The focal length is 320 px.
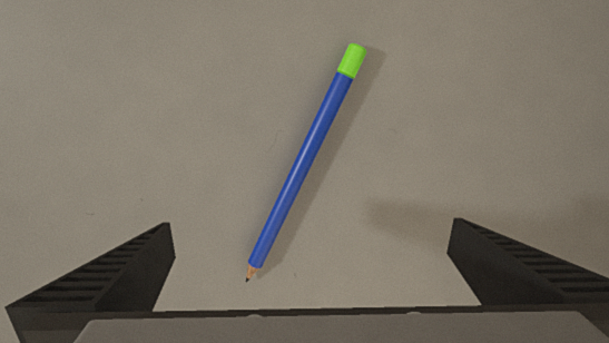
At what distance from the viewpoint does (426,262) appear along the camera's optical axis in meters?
0.209

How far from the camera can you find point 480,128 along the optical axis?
183 millimetres

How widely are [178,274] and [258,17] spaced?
0.154 metres

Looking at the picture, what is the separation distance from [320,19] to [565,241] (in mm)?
210

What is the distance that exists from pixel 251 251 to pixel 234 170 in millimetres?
53

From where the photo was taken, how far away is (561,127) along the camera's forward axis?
0.189 metres

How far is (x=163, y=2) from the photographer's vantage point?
0.146 metres

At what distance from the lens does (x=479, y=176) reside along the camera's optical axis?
19.3 cm

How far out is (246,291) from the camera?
201 millimetres

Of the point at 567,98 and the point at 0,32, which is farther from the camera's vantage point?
the point at 567,98

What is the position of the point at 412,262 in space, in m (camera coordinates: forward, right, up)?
(0.208, 0.070, -0.059)

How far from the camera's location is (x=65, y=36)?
14.6 centimetres

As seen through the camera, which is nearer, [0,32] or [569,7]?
[0,32]

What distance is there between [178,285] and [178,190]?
0.065 metres

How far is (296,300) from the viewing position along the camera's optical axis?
8.18 inches

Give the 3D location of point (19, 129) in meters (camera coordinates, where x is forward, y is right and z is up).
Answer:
(0.156, -0.147, 0.021)

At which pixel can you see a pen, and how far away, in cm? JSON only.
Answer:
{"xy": [306, 155], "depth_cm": 16.7}
